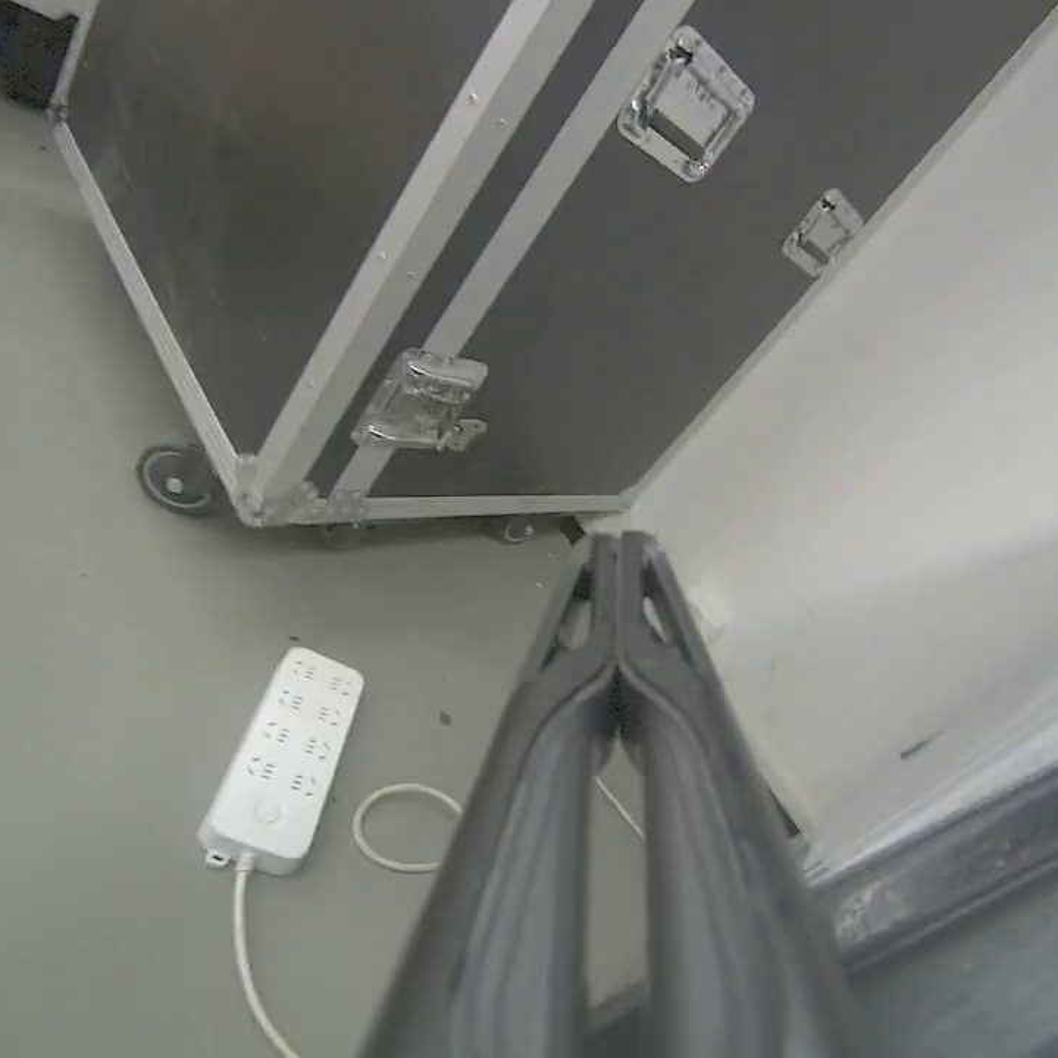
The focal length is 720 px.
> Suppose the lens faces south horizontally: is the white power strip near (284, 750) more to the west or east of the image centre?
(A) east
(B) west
A
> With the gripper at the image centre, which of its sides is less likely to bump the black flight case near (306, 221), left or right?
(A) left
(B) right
B
